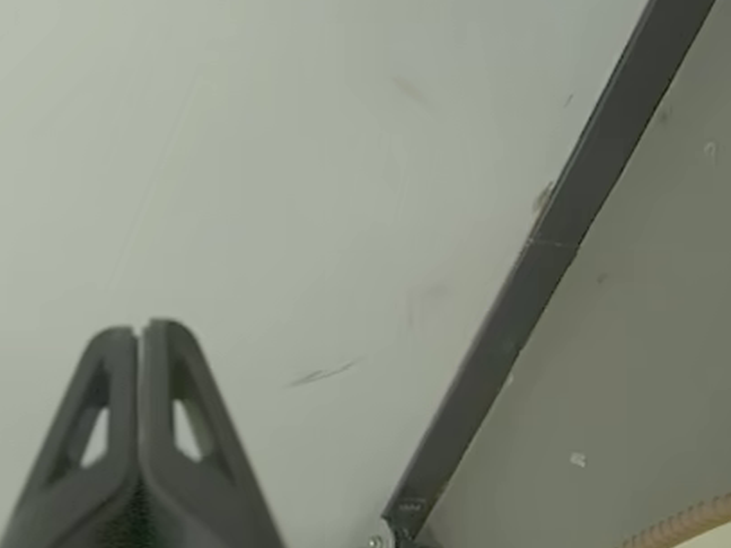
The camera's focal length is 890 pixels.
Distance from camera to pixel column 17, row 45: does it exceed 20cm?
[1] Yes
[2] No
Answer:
1
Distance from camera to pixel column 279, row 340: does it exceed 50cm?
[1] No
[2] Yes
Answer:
2
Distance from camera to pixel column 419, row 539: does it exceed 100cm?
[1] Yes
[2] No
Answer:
2
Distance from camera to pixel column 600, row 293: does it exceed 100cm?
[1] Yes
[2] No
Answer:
2
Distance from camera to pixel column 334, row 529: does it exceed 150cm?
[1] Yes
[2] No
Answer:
2
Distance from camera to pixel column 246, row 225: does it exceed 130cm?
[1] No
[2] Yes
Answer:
1
